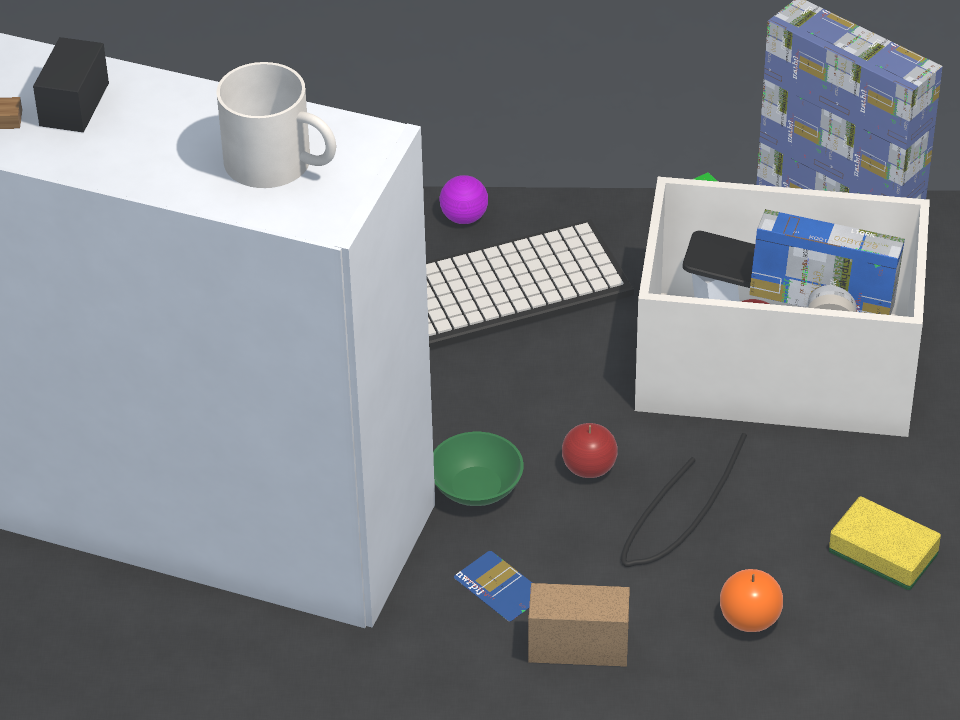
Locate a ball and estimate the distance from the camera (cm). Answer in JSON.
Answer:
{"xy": [463, 199], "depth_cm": 336.5}

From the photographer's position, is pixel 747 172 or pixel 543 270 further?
pixel 747 172

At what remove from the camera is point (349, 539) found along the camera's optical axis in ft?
9.423

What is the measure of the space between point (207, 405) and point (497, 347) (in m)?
0.533

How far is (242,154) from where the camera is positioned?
8.646 feet

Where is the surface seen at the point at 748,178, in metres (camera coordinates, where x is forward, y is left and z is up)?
(4.389, -0.409, 0.276)

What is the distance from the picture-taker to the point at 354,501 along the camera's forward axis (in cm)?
282.9

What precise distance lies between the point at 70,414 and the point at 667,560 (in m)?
0.641

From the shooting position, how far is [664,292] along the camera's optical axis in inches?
130.31

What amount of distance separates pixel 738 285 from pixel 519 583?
1.627ft

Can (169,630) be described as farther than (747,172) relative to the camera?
No

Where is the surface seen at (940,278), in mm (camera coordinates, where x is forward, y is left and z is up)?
(3326, -532, 94)

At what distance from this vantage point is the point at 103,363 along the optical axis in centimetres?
282.1

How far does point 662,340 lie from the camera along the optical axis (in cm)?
309.9

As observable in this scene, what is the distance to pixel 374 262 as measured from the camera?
2.678m

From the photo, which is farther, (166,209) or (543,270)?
(543,270)

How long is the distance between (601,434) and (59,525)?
1.909 feet

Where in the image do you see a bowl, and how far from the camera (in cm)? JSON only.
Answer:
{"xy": [476, 468], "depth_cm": 311.6}

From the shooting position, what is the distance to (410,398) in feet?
9.511
